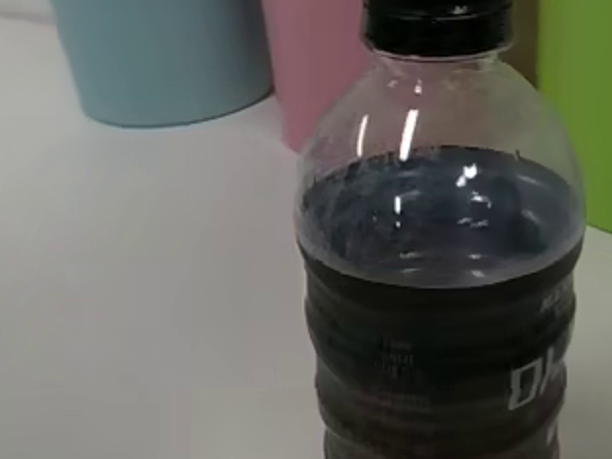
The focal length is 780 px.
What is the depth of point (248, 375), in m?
0.317
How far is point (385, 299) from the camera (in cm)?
16.4
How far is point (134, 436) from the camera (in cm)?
29.1
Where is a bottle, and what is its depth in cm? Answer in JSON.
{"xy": [442, 283], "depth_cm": 16.0}
